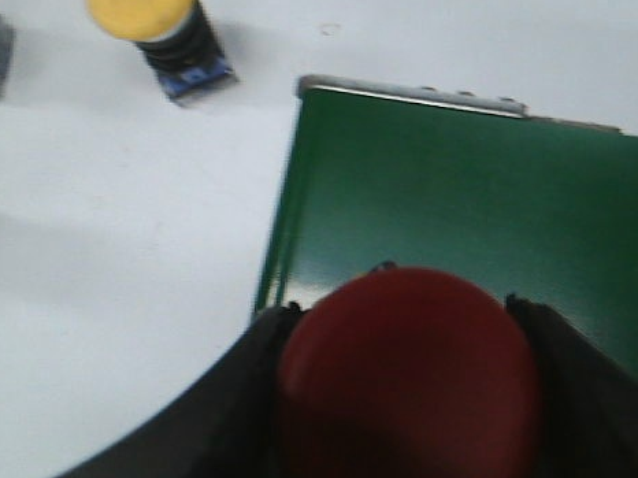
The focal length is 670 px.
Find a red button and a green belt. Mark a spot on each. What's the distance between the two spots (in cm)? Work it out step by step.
Red button: pixel (407, 407), depth ≈ 9.4 cm
Green belt: pixel (578, 255), depth ≈ 22.0 cm
Difference across the image ≈ 5.8 cm
Depth difference = 22.0 - 9.4 = 12.6 cm
Straight-line distance = sqrt(difference across the image^2 + depth difference^2) = sqrt(5.8^2 + 12.6^2) = 13.9 cm
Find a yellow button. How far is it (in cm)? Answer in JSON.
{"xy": [147, 2], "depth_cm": 23.3}
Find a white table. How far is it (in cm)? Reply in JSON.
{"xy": [100, 284], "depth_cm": 28.6}
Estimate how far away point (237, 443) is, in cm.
8.3
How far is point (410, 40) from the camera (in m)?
0.308
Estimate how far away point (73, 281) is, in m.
0.286
